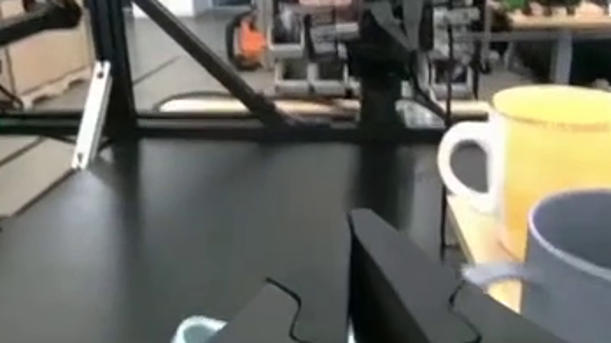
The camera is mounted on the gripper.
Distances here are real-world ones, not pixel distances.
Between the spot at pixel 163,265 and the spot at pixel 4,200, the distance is 230.9cm.
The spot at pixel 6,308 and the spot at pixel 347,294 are 42.7cm apart.
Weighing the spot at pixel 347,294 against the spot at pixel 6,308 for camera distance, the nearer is the spot at pixel 347,294.
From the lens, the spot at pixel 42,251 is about 49.6cm away.
